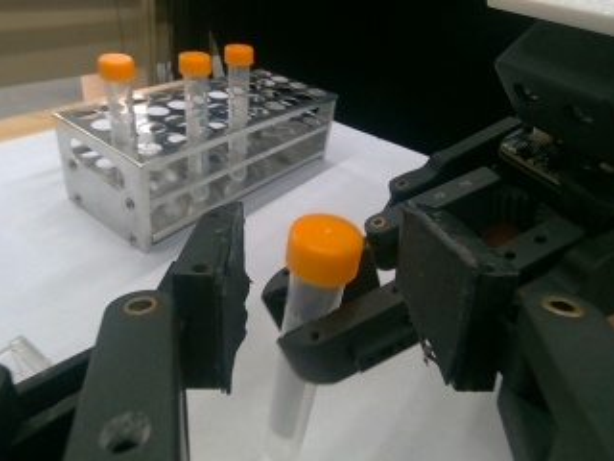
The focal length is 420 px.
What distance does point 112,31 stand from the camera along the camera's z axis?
5.018 feet

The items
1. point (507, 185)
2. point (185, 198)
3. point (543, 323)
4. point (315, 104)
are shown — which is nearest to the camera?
point (543, 323)

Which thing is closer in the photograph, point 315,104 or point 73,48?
point 315,104

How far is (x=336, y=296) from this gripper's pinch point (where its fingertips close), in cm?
2.0

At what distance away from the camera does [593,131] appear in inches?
4.79

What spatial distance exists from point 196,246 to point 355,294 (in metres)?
0.077

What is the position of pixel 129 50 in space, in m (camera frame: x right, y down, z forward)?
(-0.712, -0.719, 1.617)

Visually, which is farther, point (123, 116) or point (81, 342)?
point (123, 116)

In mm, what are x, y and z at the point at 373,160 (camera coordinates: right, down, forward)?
(75, -81, 486)

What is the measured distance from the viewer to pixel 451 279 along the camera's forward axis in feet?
0.256

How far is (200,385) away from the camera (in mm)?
83

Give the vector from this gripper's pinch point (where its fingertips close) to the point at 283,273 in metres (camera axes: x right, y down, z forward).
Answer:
(-0.011, 0.013, 0.031)

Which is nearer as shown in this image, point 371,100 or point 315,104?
point 315,104

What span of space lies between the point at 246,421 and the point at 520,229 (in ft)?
0.509

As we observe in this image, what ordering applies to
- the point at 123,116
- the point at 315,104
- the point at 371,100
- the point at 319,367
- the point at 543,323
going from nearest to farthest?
the point at 543,323 → the point at 319,367 → the point at 123,116 → the point at 315,104 → the point at 371,100

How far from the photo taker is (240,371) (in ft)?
0.763

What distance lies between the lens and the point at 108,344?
0.061 m

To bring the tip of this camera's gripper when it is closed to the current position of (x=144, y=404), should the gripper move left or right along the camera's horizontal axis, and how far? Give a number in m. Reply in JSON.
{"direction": "left", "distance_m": 0.023}

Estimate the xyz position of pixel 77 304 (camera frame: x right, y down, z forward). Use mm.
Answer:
(-143, 46, 250)

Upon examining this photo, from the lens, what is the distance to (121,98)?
25.6 centimetres

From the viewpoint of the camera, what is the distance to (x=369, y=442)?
21.2 cm

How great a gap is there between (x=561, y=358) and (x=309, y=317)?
2.89 inches

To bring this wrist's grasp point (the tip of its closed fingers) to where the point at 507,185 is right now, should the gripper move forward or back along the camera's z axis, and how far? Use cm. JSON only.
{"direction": "forward", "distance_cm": 3.9}

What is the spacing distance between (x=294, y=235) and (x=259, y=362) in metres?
0.147

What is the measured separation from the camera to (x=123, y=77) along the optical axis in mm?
247

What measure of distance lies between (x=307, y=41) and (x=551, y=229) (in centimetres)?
123.1

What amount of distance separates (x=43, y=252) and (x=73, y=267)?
0.029 metres
